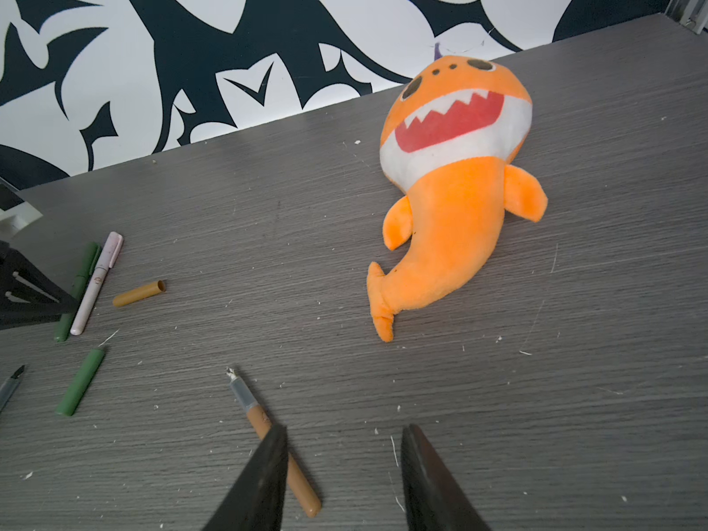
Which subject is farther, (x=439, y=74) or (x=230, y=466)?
(x=439, y=74)

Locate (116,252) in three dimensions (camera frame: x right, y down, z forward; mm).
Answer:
(-312, -16, 382)

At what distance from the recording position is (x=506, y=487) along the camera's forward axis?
17.5cm

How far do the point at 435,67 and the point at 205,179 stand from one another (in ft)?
1.124

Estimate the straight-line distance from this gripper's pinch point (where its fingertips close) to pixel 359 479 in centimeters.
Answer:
12.7

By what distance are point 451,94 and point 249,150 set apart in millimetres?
324

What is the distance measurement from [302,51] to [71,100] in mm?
399

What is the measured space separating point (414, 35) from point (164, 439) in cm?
54.3

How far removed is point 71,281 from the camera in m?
0.376

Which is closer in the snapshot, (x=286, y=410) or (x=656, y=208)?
(x=286, y=410)

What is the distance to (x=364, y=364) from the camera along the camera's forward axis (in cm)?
23.3

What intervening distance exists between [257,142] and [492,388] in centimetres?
43.5

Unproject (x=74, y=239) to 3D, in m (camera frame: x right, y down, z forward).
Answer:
(-0.419, -0.037, 0.433)

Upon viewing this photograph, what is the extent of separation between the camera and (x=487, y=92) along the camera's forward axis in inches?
8.88

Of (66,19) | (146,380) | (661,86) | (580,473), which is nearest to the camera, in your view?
(580,473)

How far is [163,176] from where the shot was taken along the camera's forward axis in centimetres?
47.0

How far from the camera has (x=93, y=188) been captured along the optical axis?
0.505 m

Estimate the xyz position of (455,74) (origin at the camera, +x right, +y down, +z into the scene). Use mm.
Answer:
(78, -139, 235)

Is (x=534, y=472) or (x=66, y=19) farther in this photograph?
(x=66, y=19)

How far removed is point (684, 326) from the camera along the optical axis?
0.200 m

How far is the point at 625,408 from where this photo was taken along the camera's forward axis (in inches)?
7.21

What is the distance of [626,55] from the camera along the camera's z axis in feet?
1.200

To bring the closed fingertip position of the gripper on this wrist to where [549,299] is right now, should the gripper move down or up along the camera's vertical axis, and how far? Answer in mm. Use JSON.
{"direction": "up", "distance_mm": 27}

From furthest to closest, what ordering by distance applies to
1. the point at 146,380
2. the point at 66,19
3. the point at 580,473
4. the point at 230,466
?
the point at 66,19, the point at 146,380, the point at 230,466, the point at 580,473

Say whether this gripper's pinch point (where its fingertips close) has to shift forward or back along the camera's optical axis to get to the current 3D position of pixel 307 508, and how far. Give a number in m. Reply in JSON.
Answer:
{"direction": "forward", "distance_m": 0.090}

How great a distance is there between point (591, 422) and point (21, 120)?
0.862 meters

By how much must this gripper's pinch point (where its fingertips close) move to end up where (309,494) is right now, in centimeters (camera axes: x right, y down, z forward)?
(-2.5, 8.6, 9.4)
